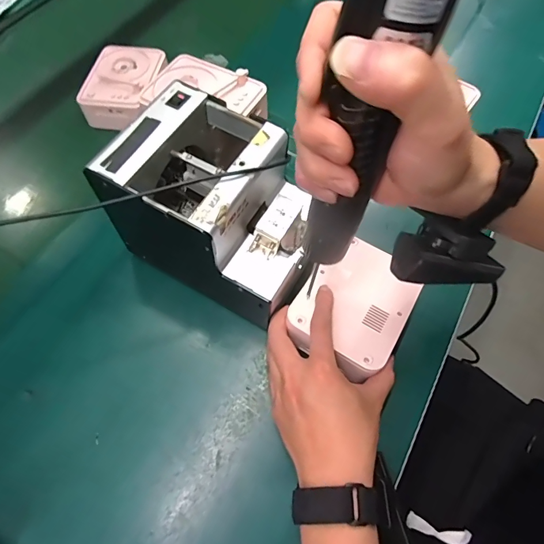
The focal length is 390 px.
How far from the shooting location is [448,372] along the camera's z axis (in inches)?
19.73

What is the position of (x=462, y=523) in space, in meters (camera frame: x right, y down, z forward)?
(0.193, 0.254, 0.396)

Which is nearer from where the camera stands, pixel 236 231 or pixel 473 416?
pixel 236 231

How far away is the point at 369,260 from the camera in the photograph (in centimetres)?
39.9

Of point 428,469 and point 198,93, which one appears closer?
point 198,93

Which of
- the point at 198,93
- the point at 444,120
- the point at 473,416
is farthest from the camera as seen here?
the point at 473,416

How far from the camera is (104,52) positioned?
566 millimetres

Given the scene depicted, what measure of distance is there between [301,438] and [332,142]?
226mm

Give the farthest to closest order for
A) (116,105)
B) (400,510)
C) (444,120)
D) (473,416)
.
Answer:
(116,105), (473,416), (400,510), (444,120)

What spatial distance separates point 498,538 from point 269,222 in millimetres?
379

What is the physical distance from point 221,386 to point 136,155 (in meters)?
0.228

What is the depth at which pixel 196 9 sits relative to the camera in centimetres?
68.1

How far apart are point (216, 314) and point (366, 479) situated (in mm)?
212

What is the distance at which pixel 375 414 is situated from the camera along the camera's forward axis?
313 mm

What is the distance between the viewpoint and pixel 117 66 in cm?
55.4

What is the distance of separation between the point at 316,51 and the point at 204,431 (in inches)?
12.83

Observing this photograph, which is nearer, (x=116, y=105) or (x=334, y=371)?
(x=334, y=371)

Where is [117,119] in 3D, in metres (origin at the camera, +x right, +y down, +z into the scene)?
(-0.211, -0.209, 0.535)

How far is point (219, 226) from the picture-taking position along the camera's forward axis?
0.302 metres

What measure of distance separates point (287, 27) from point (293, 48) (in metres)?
0.037

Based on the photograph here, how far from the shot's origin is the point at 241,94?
44.2 centimetres

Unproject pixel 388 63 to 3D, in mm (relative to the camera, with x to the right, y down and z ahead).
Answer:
(44, -79, 147)

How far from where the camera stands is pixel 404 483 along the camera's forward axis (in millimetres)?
425
